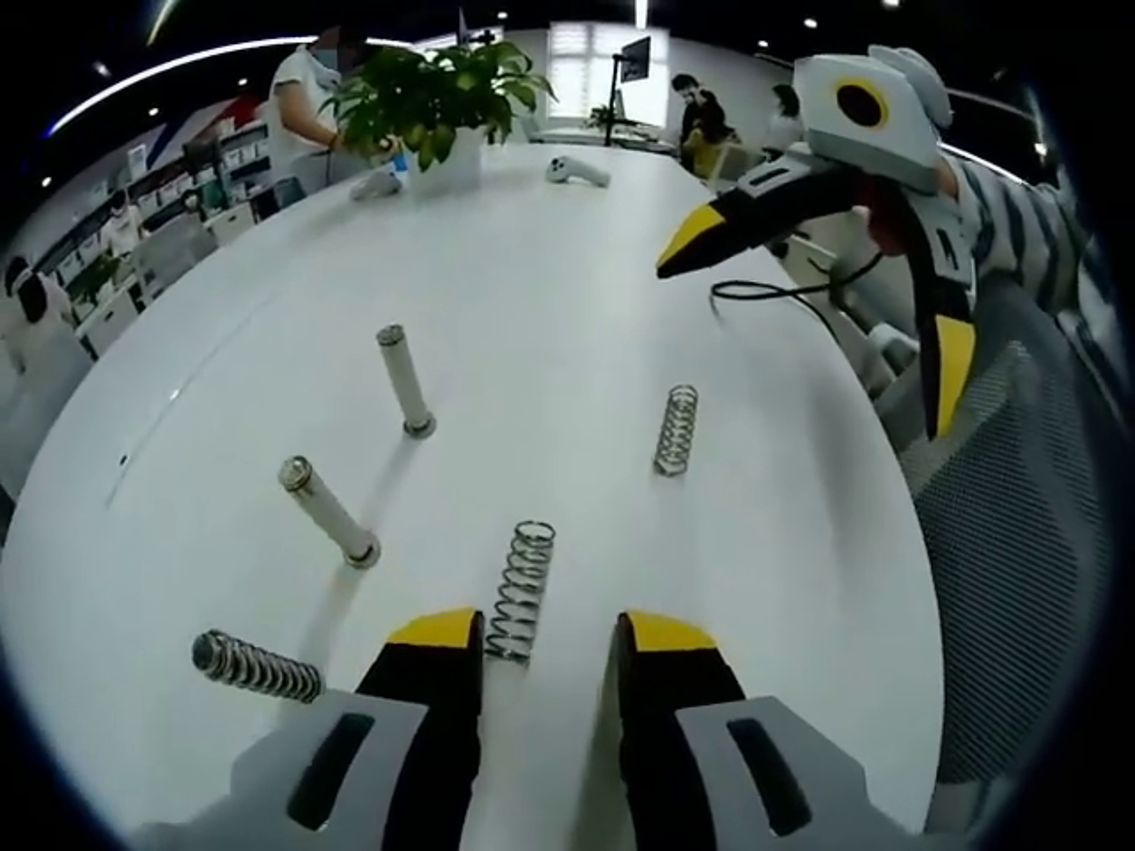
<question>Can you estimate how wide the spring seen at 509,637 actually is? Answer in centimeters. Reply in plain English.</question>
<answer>Around 1.6cm across.</answer>
